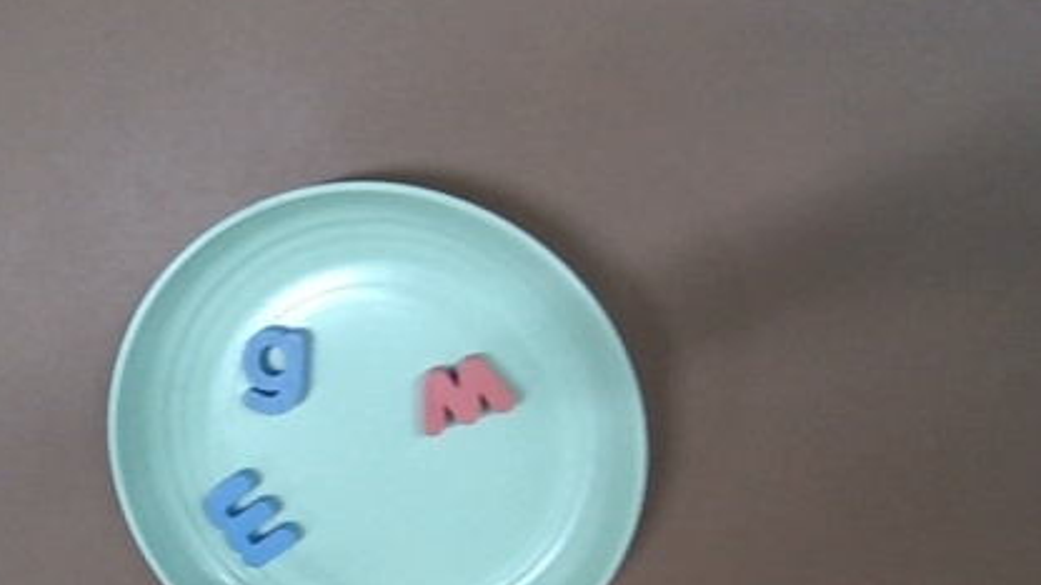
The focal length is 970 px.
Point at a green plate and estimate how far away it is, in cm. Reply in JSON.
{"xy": [451, 548], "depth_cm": 38.8}
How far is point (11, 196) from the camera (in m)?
0.370
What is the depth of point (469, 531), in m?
0.385
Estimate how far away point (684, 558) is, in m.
0.387
